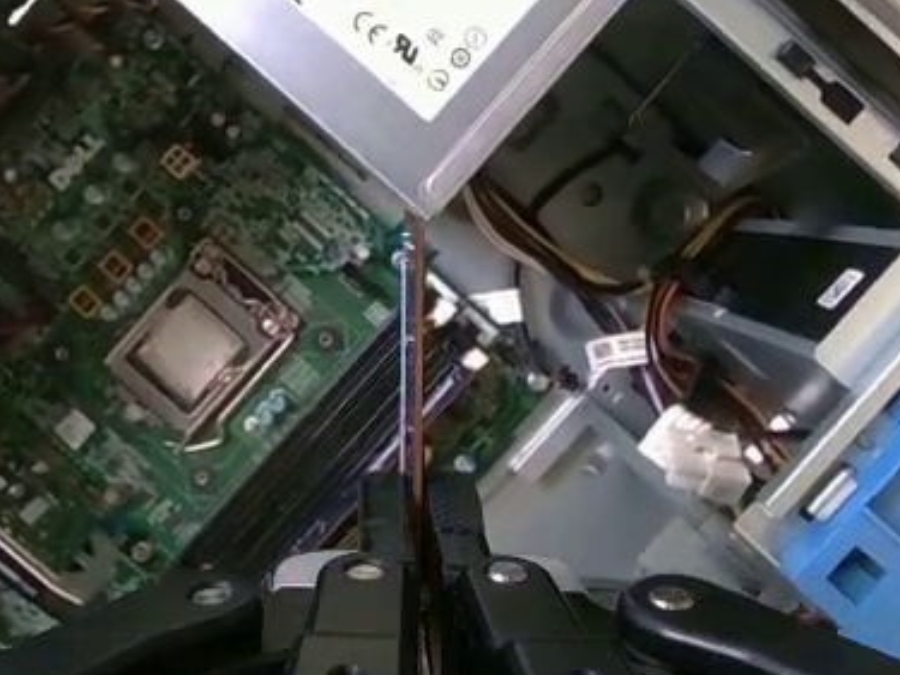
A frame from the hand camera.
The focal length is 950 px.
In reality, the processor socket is 0.067 m wide.
